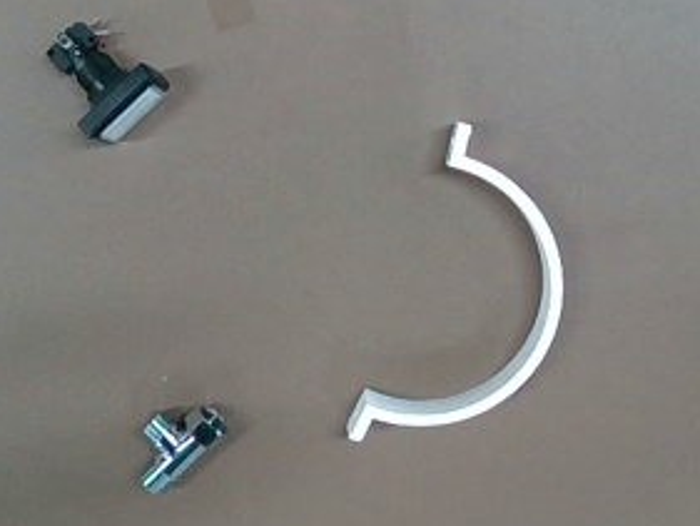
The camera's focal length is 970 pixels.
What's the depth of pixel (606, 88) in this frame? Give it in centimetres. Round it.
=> 56 cm, roughly.
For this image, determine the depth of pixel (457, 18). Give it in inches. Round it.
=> 22 in from the camera.
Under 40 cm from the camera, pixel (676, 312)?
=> no
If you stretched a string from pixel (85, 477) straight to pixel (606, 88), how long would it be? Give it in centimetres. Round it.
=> approx 39 cm
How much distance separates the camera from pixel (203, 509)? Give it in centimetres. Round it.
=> It's about 59 cm away.
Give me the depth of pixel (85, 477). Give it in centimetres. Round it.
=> 59 cm or so.
